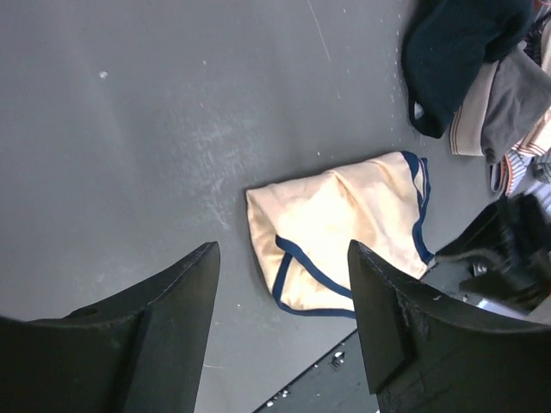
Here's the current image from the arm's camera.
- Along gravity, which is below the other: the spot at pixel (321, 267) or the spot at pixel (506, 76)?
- The spot at pixel (321, 267).
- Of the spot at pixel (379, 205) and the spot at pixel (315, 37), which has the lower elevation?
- The spot at pixel (315, 37).
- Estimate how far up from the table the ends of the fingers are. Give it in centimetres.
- ~10.5 cm.
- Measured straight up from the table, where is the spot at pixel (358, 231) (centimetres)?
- ~2.1 cm.
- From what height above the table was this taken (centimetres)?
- ~22.4 cm.
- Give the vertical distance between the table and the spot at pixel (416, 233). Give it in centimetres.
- ~2.1 cm.
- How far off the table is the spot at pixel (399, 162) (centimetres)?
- ~2.2 cm.
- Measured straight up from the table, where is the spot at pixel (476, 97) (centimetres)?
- ~2.4 cm.
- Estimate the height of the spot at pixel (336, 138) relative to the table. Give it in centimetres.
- ~0.0 cm.
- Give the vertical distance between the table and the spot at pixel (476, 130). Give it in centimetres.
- ~3.1 cm.
